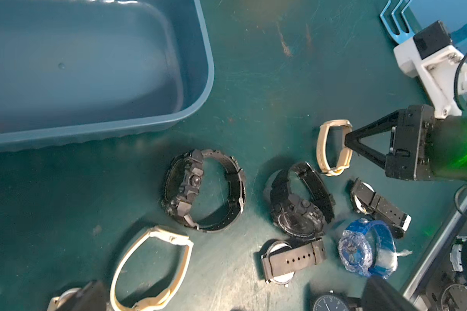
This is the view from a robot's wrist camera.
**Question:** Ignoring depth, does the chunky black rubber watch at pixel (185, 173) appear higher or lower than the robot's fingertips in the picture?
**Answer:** higher

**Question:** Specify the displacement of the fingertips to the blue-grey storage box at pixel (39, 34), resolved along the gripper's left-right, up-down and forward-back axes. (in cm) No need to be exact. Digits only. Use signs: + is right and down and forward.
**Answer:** (-18, -6, 18)

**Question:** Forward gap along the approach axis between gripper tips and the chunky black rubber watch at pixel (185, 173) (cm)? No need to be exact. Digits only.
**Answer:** 11

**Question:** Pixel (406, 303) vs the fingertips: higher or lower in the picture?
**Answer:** lower

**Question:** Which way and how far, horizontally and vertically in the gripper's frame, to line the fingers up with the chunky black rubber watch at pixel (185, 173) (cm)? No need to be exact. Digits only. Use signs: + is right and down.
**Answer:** (-4, 4)

